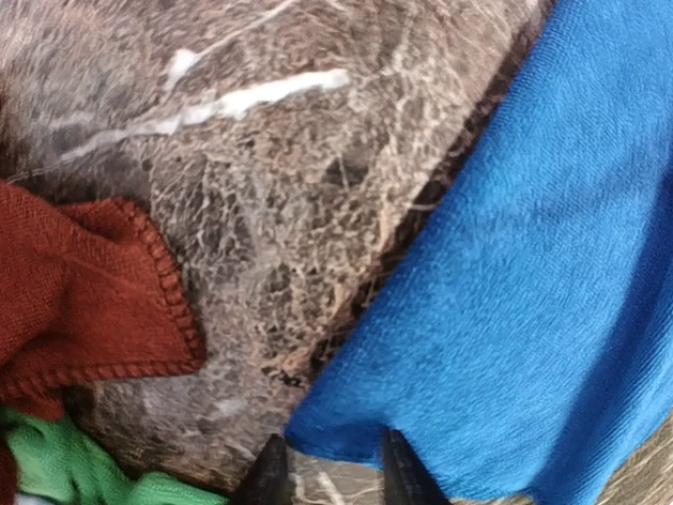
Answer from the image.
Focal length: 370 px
i need the depth for the point at (14, 209)
Give it in centimetres. Leave out the unit.
7.1

i need the depth for the point at (336, 96)
Give it in centimetres. Leave out the unit.
8.0

i need the depth for the point at (551, 58)
Give it in centimetres. Leave out the unit.
6.8

i need the depth for the point at (146, 18)
Give it in centimetres. Leave out the unit.
7.4

